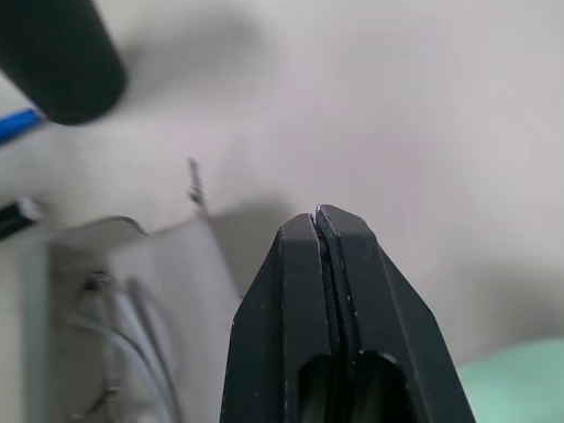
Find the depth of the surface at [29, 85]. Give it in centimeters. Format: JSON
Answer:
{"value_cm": 22.5}
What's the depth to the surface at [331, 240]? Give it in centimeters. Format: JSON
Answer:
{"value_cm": 7.8}
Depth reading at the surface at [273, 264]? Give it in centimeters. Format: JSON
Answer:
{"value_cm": 7.5}
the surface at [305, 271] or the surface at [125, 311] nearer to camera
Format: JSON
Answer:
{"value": "surface at [305, 271]"}
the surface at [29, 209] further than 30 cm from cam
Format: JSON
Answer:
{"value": false}
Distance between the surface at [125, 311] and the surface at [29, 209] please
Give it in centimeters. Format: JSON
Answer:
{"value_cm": 9.3}
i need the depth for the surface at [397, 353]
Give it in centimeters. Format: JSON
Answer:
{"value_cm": 5.9}
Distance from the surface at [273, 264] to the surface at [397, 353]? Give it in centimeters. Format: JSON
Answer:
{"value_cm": 2.6}
